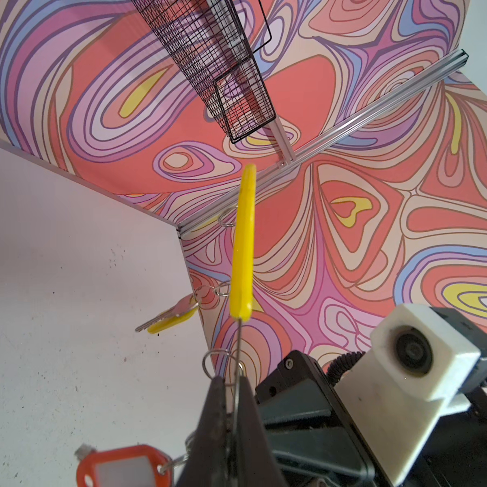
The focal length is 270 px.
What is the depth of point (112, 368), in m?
0.504
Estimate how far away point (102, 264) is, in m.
0.593
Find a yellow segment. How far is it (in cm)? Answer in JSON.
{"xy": [137, 95], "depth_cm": 56.4}
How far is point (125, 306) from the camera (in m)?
0.597
